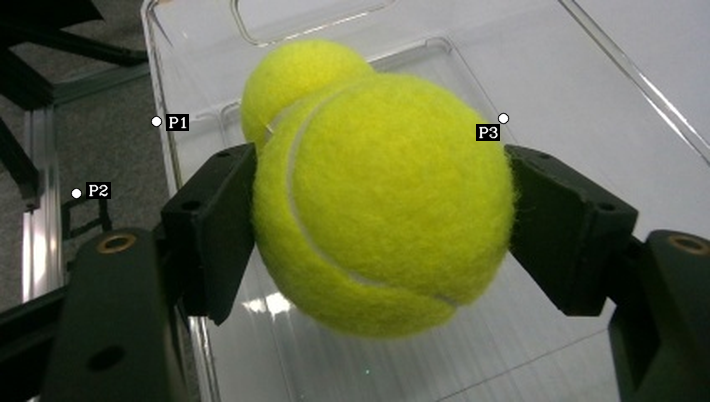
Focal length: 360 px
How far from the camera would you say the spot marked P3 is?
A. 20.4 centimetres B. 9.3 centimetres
A.
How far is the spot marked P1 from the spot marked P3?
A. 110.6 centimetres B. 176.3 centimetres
A.
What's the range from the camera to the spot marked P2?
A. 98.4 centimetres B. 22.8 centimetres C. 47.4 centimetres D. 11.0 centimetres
A.
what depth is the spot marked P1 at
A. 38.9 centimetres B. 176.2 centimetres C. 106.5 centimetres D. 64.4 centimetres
C.
